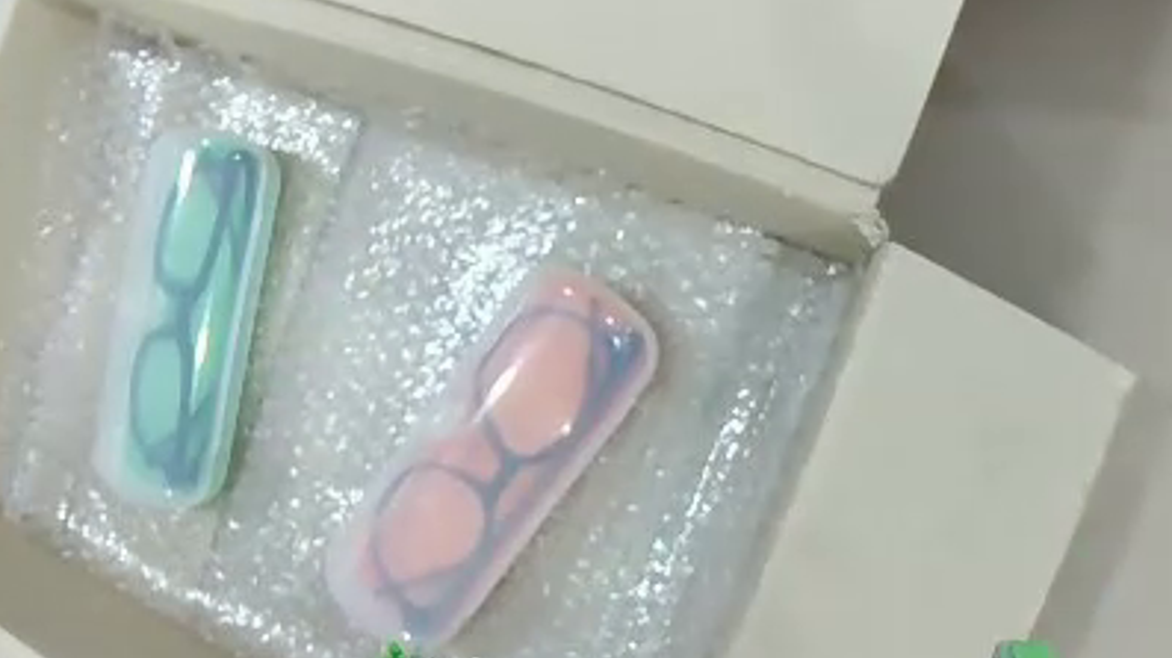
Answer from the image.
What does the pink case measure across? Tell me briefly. Close to 2.3 inches.
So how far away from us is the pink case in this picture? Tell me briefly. Roughly 16.6 inches.
